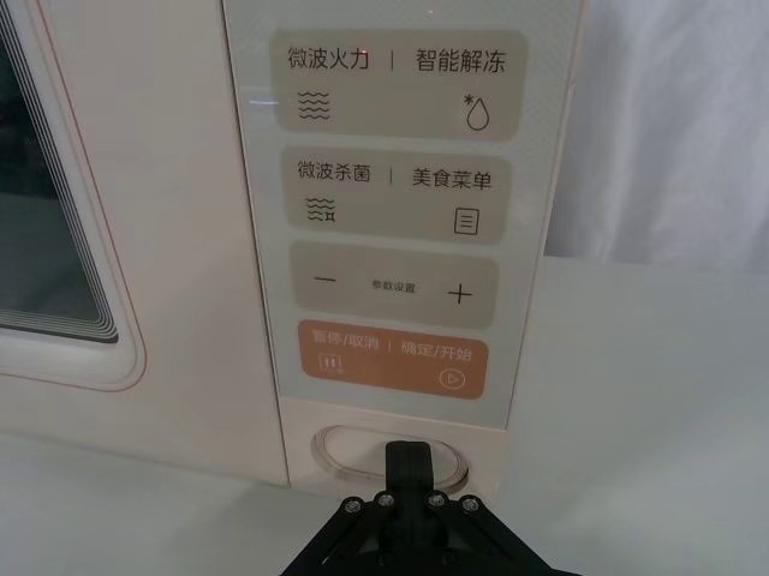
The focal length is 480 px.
Between the button and the orange key, the lens is nearest to the orange key.
The object referred to as the orange key is roughly 5.9 centimetres long.
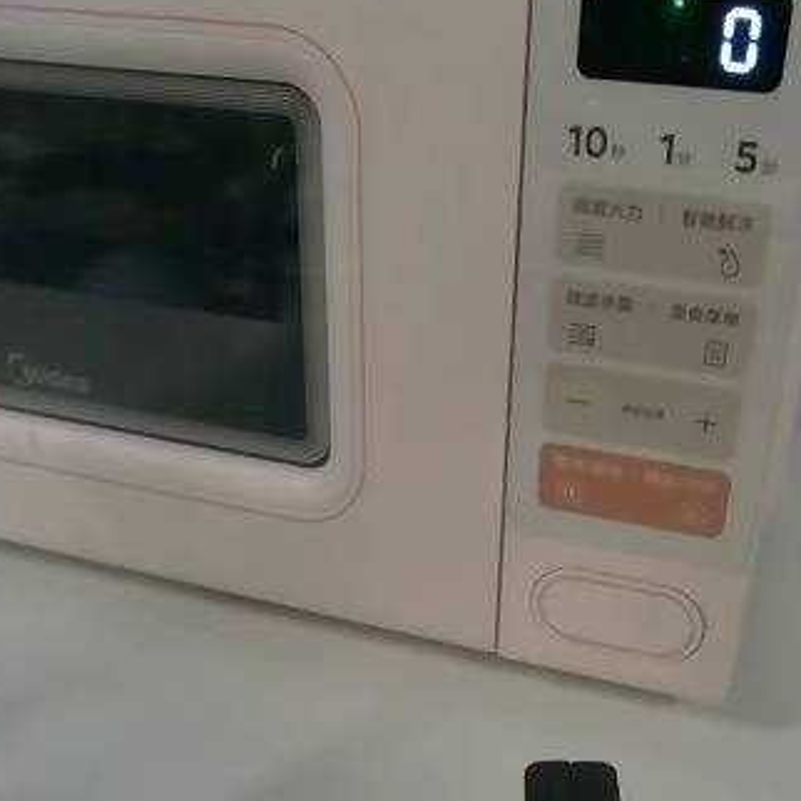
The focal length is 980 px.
Between the lit display and the orange key, the lens is nearest to the lit display.
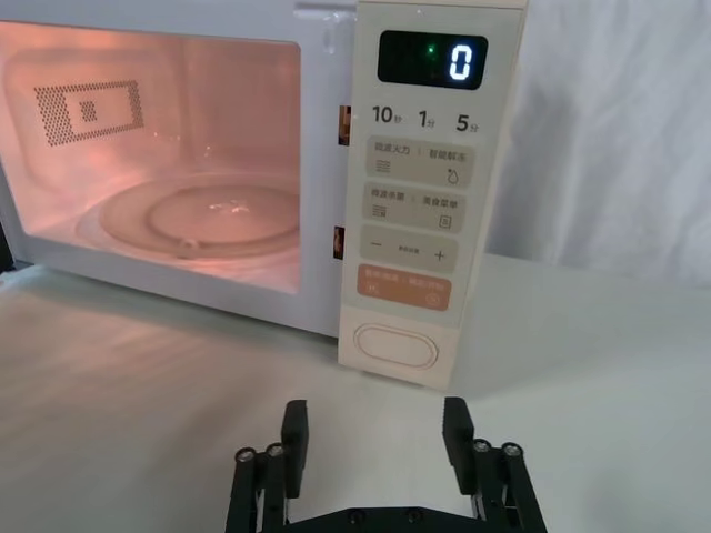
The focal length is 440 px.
Between the button and the control panel, the lens is nearest to the control panel.
